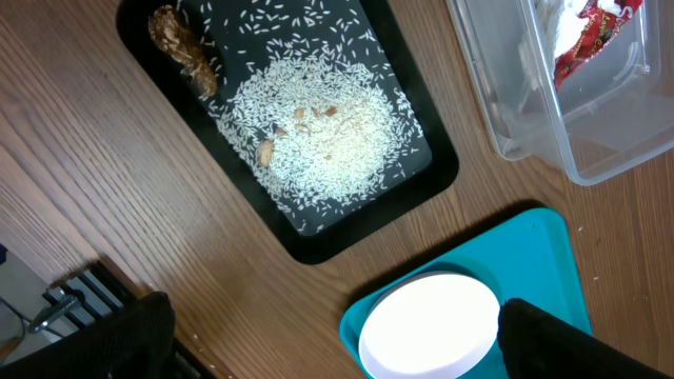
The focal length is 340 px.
nearer jaws the black tray @ (x=312, y=248) vs the teal tray @ (x=518, y=258) - The black tray
approach-axis distance from fingertips to the white bowl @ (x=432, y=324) - 254 mm
wrist-cam end effector alignment to the white bowl - Right 122 mm and down 283 mm
